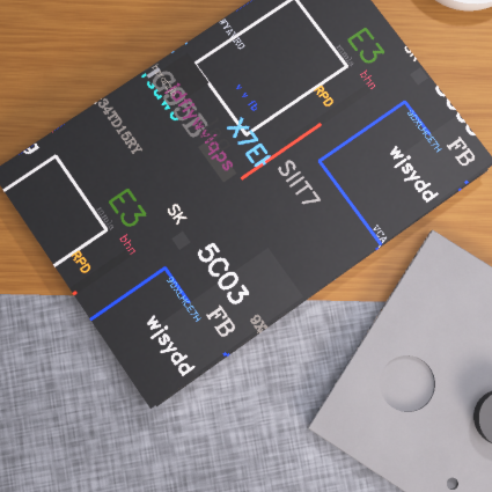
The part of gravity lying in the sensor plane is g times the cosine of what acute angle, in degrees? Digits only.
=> 80
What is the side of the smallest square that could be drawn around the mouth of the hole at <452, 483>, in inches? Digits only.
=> 0.3
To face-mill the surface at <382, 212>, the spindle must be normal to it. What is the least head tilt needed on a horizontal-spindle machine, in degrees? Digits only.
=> 90
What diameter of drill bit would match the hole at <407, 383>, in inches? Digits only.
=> 1.3
